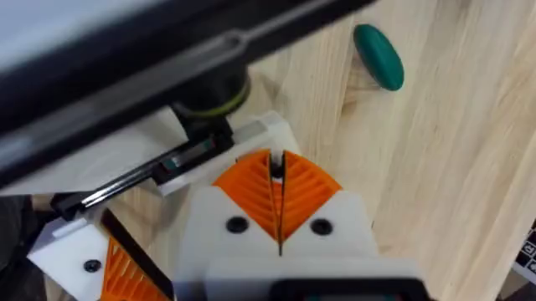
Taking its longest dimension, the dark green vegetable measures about 9.1 cm.
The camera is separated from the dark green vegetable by 34.7 cm.
